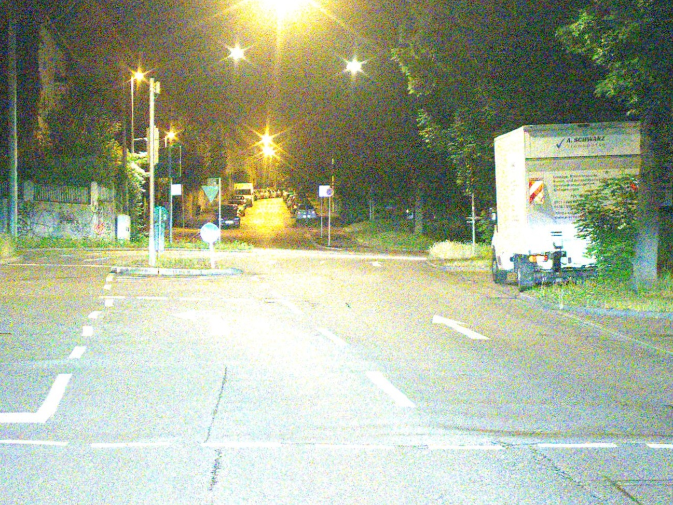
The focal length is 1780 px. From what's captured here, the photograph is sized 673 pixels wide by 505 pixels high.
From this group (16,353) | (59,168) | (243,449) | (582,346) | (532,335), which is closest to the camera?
(243,449)

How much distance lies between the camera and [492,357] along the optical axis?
61.6 feet

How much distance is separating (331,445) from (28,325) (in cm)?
1117

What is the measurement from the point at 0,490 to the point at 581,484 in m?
3.25

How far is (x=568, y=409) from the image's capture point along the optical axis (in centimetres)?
1410

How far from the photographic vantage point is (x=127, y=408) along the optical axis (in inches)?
539

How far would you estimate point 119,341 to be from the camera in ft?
65.7

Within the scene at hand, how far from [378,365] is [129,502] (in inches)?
328

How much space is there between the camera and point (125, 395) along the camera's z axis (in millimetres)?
14521

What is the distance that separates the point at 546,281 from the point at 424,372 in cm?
1639

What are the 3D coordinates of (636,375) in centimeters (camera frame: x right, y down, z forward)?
(286, 117, 1707)

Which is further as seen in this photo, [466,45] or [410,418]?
[466,45]

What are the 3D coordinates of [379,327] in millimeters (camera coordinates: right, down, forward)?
(563, 981, 23360)

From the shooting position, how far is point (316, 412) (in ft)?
44.6

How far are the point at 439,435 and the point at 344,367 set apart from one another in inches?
206

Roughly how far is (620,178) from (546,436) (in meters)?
19.8

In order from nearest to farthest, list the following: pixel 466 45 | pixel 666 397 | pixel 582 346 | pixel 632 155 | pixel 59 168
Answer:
pixel 666 397 < pixel 582 346 < pixel 632 155 < pixel 466 45 < pixel 59 168

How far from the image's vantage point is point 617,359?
18.7 m

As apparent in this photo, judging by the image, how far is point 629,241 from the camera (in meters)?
29.3

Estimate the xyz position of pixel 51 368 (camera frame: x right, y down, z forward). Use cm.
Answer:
(-269, 109, 1674)

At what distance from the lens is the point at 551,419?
13.4 metres

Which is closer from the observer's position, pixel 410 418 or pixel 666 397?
pixel 410 418

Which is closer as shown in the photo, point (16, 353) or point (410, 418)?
point (410, 418)
